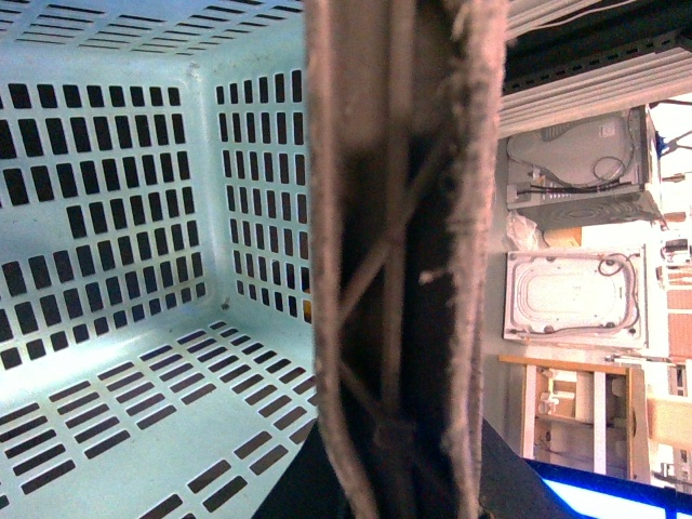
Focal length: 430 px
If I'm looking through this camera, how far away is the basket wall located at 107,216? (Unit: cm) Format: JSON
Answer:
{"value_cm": 28.9}
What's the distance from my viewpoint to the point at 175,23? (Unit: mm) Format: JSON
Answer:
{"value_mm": 222}
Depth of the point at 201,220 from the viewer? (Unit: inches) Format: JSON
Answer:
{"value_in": 13.4}
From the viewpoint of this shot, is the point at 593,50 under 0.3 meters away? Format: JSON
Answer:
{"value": false}
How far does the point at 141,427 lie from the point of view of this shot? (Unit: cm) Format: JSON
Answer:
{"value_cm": 26.1}
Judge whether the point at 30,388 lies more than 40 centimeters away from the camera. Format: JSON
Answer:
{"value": false}
